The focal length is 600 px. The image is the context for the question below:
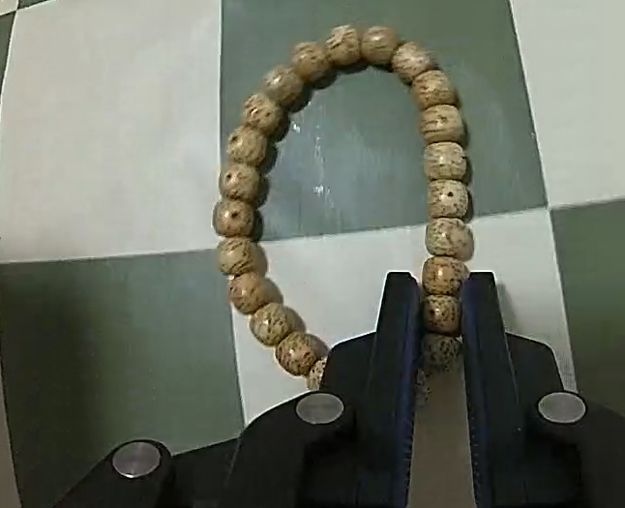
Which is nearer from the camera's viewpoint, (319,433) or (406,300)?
(319,433)

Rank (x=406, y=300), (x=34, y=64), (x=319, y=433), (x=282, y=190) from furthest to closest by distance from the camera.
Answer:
1. (x=34, y=64)
2. (x=282, y=190)
3. (x=406, y=300)
4. (x=319, y=433)

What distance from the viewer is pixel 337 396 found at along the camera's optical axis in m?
0.08

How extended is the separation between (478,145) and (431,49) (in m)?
0.03

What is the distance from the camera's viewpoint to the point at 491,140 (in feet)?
0.43

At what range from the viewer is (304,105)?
14.3 centimetres

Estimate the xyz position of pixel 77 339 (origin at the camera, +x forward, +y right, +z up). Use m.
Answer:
(0.152, -0.064, -0.025)

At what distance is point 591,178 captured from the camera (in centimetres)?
12.7

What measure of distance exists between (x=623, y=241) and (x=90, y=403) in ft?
0.46

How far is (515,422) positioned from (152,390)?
3.84 inches

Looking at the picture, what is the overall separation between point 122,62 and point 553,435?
0.14m

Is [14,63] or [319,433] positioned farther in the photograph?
[14,63]

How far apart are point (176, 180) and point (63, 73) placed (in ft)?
0.17

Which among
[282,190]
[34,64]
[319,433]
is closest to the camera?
[319,433]

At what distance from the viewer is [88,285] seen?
15.2 centimetres

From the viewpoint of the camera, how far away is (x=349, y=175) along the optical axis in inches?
5.48

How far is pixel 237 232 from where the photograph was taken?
14.1 cm

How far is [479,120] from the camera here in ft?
0.44

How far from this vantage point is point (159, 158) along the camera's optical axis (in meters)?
0.15

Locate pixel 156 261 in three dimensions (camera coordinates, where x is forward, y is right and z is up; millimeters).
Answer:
(148, -40, -3)

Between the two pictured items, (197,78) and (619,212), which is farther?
(197,78)

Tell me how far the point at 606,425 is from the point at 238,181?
0.10 metres

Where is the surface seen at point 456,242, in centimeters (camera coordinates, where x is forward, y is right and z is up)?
(12.8, 3.1, 0.2)
